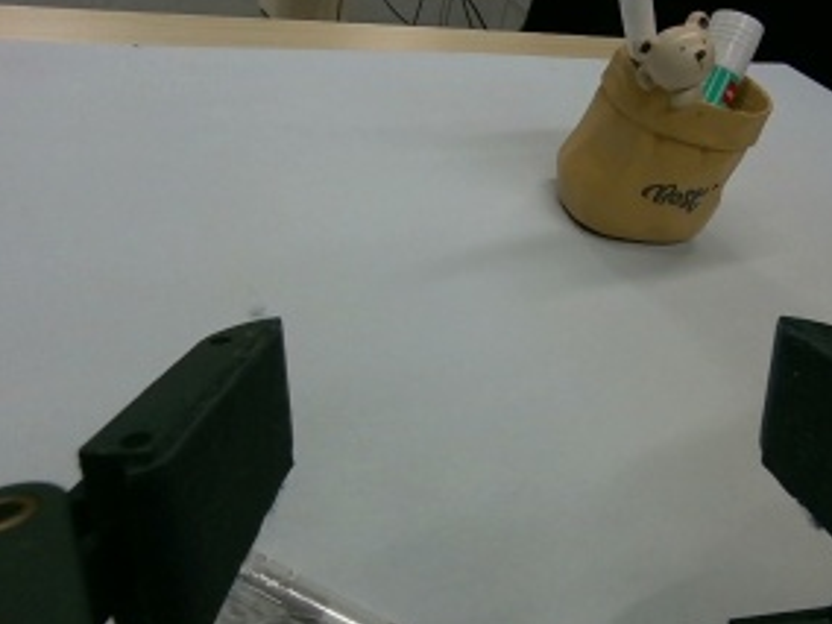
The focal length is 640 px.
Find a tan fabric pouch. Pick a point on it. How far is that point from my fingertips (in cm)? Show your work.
Where the fingertips would meet: at (531, 350), depth ~ 11.4 cm
Tan fabric pouch: at (651, 153), depth ~ 28.5 cm
Forward = object depth - fingertip depth = 28.5 - 11.4 = 17.1 cm
Right of the fingertips ~ 6.9 cm
Down from the fingertips ~ -7.7 cm
Straight-line distance = sqrt(forward**2 + right**2 + down**2) = sqrt(17.1**2 + 6.9**2 + (-7.7)**2) = 20.0 cm
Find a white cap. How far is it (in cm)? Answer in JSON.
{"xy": [733, 27], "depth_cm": 29.4}
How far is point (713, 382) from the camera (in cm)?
26.0
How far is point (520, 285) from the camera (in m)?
0.276
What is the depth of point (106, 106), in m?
0.297
